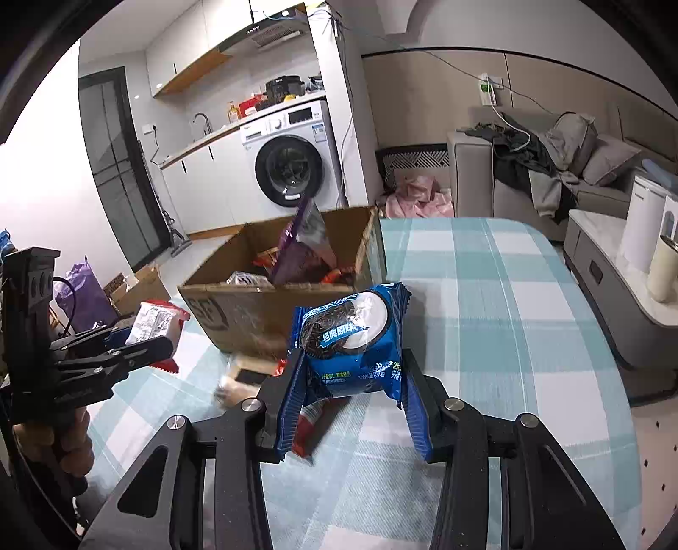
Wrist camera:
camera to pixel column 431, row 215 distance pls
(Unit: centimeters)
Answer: Estimated at 163.1 cm.
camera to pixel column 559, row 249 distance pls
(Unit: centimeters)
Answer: Estimated at 113.3 cm.
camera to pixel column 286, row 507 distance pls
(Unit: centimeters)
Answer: Estimated at 15.2 cm.
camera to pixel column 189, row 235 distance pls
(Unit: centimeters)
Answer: Estimated at 244.8 cm.
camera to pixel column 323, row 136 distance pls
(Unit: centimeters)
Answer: Estimated at 140.6 cm.
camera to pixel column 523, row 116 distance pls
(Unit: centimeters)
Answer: Estimated at 121.8 cm.
